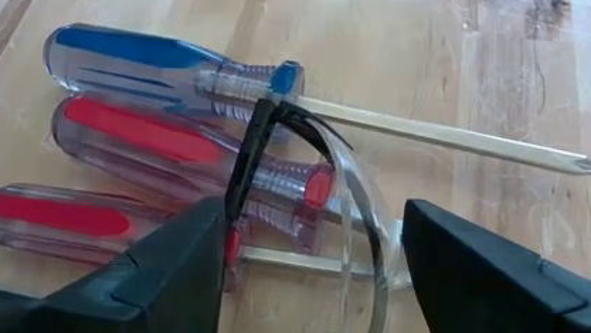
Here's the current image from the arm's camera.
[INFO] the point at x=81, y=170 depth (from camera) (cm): 18
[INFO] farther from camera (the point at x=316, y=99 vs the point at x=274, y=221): point at x=316, y=99
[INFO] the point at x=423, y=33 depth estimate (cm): 20
